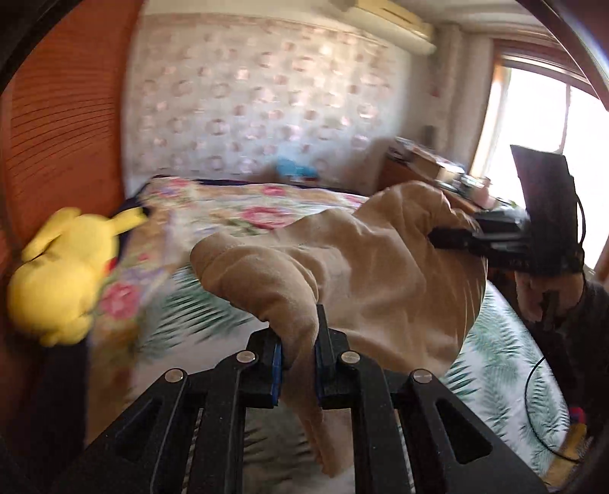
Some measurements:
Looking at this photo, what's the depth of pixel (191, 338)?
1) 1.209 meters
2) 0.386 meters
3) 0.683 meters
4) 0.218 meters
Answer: 4) 0.218 meters
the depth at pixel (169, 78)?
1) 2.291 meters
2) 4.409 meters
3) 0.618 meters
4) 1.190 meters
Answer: 4) 1.190 meters
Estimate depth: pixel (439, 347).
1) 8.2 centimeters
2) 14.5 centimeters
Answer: 2) 14.5 centimeters
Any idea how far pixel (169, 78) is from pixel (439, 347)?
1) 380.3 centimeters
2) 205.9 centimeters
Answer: 2) 205.9 centimeters
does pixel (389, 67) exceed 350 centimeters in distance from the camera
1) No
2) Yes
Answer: 1) No
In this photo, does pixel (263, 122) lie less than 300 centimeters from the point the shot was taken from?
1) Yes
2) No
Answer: 1) Yes
